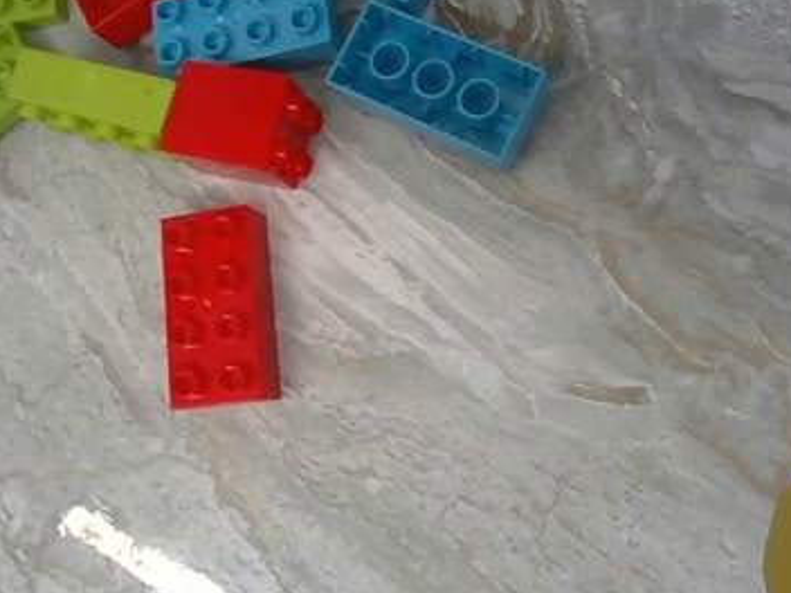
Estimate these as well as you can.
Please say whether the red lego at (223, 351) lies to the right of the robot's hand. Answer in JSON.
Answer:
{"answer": false}
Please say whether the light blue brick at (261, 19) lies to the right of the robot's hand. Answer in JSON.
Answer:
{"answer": false}
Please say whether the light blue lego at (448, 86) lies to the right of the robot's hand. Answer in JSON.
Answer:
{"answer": true}
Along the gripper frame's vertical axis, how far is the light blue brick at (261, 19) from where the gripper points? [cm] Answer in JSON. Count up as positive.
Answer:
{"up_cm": 0.2}
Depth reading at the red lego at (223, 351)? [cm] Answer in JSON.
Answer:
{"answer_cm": 28.1}
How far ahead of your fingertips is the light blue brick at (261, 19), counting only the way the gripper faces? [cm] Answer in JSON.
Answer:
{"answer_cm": 22.6}
